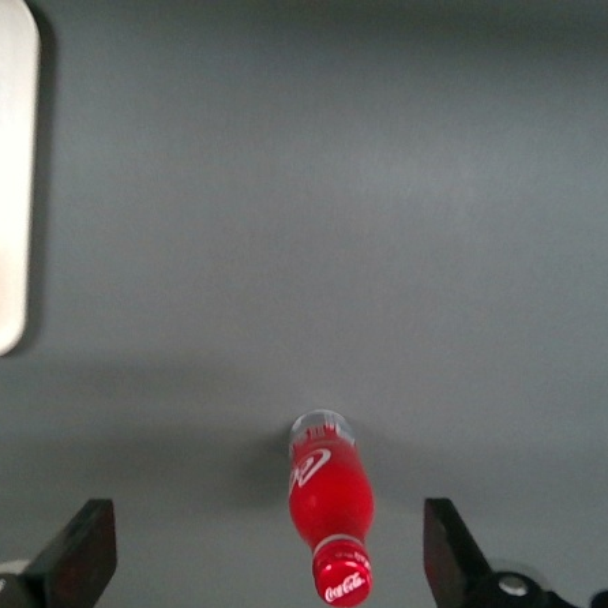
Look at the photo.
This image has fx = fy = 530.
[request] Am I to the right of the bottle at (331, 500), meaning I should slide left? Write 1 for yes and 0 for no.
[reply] 0
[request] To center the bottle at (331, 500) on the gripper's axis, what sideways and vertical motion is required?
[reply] right: 2.8 cm, then down: 5.7 cm
